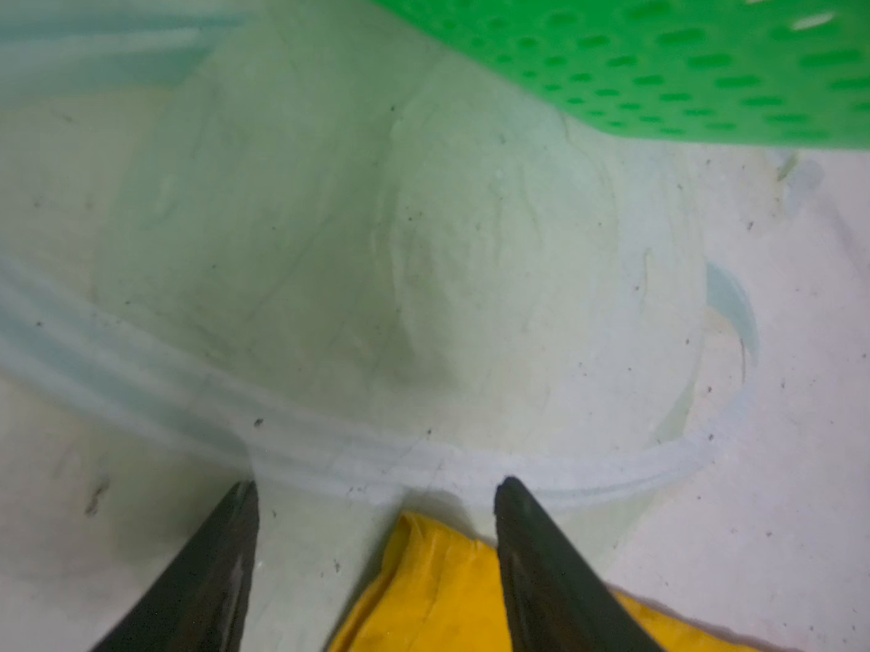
Query: Which side of the green perforated basket near <756, 29> are the gripper jaws on in the image, right or left?
Result: left
Query: Looking at this shot, is the yellow cloth near <432, 604> on the left side of the fingertips?
Result: no
Query: Take the green perforated basket near <756, 29> as the reference point: in the frame, is the yellow cloth near <432, 604> up or down from it?
Result: down
